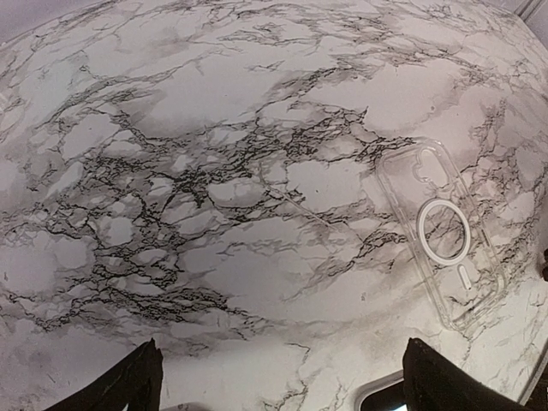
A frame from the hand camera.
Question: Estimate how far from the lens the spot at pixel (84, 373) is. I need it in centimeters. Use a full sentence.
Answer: The spot at pixel (84, 373) appears at a camera distance of 15.0 centimeters.

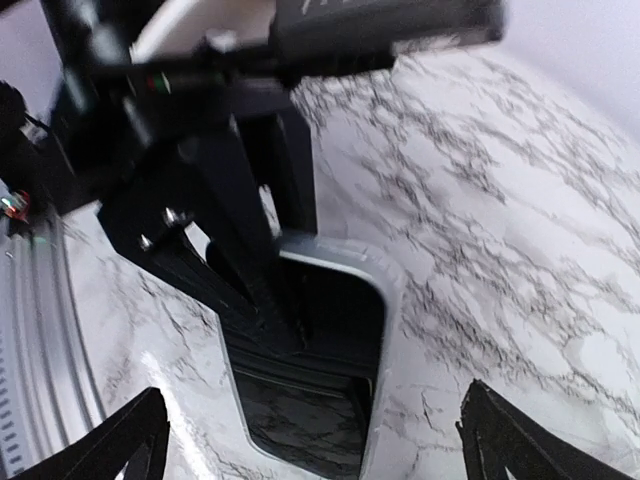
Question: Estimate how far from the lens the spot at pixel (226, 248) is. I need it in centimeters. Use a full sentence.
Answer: The spot at pixel (226, 248) appears at a camera distance of 9.7 centimeters.

